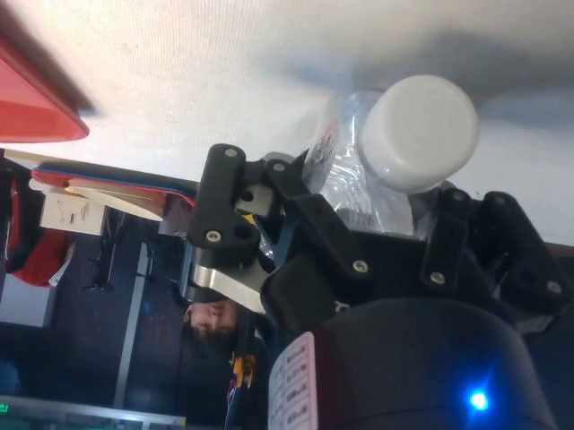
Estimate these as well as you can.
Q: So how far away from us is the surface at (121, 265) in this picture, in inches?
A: 171.6 inches
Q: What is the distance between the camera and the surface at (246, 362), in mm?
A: 3235 millimetres
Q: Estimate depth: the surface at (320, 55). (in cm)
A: 21.0 centimetres
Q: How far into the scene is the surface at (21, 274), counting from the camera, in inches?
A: 101.5 inches
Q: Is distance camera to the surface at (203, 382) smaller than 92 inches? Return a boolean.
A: false
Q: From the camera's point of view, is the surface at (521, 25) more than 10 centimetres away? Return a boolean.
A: true
